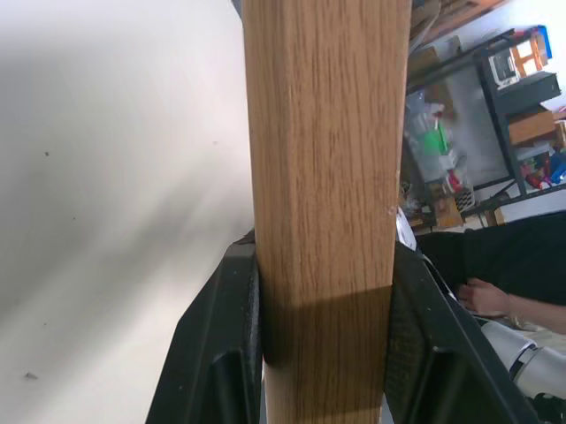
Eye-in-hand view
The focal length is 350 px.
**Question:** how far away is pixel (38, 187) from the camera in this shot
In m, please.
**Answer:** ~0.192 m

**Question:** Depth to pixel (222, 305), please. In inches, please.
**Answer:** ~2.5 in

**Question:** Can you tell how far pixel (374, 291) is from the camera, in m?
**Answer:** ~0.069 m

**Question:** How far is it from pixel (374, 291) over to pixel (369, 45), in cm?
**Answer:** ~4.6 cm

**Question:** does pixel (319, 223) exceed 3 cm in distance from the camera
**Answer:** yes

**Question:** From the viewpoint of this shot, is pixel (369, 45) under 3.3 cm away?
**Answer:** no

